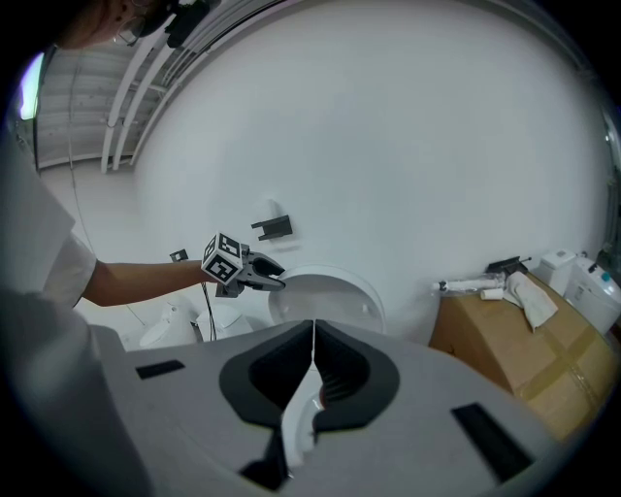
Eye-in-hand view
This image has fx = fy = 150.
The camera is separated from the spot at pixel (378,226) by 60.5 cm.
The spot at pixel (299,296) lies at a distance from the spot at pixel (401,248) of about 50.2 cm.
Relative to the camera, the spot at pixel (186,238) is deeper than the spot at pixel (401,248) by 44.1 cm.
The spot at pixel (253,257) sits 35.8 cm from the camera.
